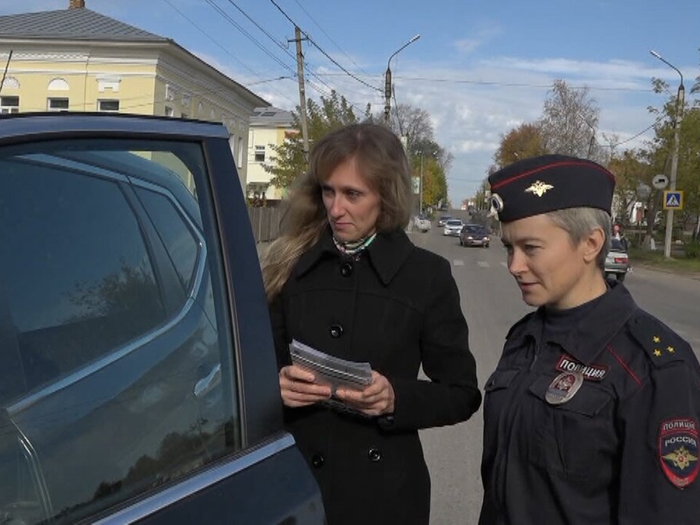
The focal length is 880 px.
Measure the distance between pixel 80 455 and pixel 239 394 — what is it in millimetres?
403

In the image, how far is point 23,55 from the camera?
32459 mm

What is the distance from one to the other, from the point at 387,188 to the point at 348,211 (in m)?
0.14

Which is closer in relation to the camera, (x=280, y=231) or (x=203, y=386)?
(x=203, y=386)

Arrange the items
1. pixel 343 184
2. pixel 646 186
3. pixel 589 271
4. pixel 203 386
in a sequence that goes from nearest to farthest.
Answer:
pixel 203 386 < pixel 589 271 < pixel 343 184 < pixel 646 186

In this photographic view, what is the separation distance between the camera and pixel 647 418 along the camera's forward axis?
70.7 inches

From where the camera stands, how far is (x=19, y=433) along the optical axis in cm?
141

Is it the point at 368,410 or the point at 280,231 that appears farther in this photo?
the point at 280,231

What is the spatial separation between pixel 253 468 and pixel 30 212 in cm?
67

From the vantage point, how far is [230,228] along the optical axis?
1894 mm

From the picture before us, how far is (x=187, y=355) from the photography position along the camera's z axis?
5.81ft

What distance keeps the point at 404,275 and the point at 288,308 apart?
348 mm

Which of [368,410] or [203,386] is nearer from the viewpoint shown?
[203,386]

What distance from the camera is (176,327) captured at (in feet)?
5.83

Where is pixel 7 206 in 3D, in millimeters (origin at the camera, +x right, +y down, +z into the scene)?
(-567, -93, 1456)

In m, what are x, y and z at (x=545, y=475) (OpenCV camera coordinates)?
(0.43, 0.47, 1.97)

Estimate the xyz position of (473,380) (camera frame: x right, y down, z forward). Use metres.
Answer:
(0.36, 0.35, 2.60)

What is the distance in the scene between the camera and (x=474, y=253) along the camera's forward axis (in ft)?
134

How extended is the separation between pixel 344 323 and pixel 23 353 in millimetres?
1156

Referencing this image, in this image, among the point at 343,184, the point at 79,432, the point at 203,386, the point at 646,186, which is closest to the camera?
the point at 79,432

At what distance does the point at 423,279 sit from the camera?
2527 mm

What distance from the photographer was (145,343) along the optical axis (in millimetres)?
1712

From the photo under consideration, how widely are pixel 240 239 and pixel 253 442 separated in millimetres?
433
